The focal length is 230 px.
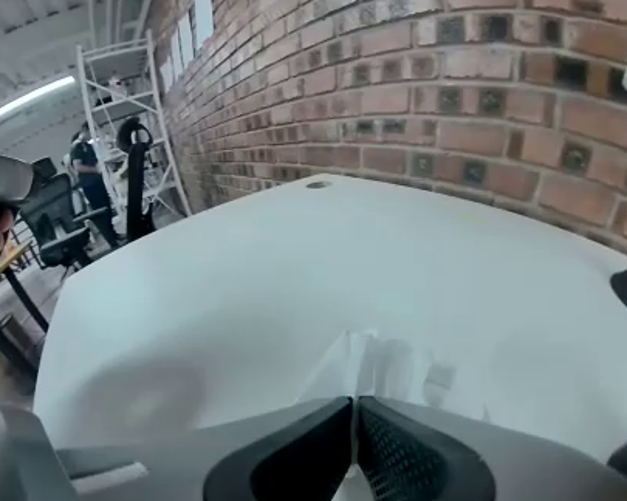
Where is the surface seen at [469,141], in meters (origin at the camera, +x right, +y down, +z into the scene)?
(0.248, -0.189, 0.320)

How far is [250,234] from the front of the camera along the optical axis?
0.32m

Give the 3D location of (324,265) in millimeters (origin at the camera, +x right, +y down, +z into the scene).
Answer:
(10, 14, 228)

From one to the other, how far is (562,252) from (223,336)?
37.2cm

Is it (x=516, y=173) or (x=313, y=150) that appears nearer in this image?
(x=516, y=173)

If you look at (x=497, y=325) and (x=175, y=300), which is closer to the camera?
(x=497, y=325)

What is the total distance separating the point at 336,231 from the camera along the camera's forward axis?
0.958ft

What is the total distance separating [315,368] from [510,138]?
40.8cm

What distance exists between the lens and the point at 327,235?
0.28 m

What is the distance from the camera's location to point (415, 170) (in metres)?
0.42

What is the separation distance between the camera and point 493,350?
11.3 centimetres

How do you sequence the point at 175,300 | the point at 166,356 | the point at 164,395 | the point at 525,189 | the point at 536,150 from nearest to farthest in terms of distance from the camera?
the point at 164,395
the point at 166,356
the point at 175,300
the point at 536,150
the point at 525,189

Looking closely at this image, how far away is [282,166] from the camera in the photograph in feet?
2.52

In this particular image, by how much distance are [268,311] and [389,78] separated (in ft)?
1.52

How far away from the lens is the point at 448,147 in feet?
1.16

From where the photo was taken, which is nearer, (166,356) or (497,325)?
(497,325)

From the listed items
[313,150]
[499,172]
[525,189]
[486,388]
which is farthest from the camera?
[313,150]

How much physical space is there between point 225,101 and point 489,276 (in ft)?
3.63

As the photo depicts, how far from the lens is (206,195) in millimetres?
1590

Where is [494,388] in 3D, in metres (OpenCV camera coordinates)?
(0.100, 0.077, 0.092)

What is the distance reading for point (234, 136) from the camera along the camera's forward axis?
951 mm

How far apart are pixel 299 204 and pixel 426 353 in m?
0.32

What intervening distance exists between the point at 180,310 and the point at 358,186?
38.5cm
